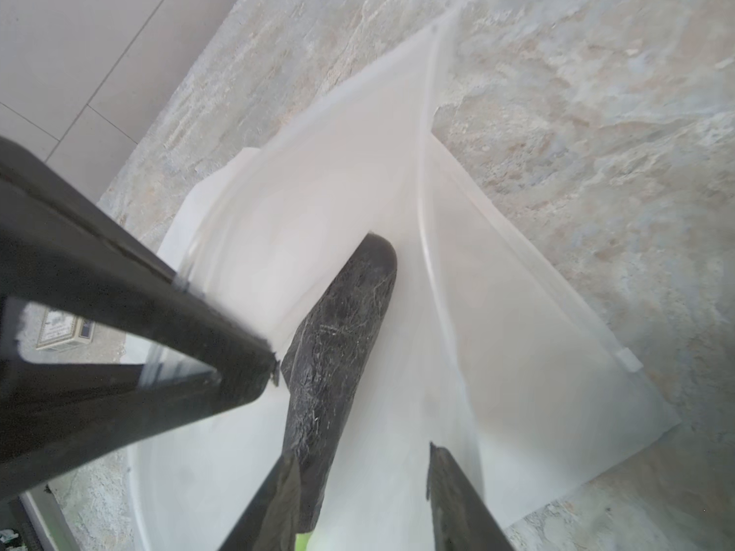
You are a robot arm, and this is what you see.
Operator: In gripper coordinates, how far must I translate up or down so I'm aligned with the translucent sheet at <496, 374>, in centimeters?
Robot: 6.0 down
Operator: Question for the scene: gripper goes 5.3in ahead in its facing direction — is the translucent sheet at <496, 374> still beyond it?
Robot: No
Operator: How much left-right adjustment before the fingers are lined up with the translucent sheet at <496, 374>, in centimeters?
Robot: 8.4 to the right
